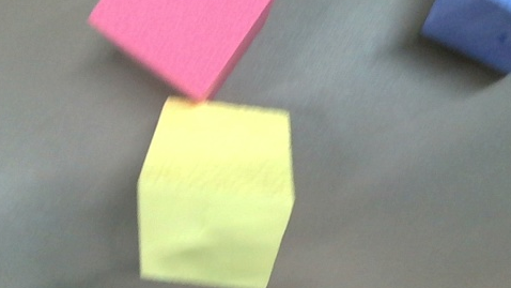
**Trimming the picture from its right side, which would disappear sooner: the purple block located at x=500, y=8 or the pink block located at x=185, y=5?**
the purple block

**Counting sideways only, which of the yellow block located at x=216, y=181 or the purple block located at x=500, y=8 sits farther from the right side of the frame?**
the yellow block

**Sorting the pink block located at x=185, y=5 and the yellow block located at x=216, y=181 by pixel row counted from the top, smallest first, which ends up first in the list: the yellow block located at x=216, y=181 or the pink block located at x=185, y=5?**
the pink block

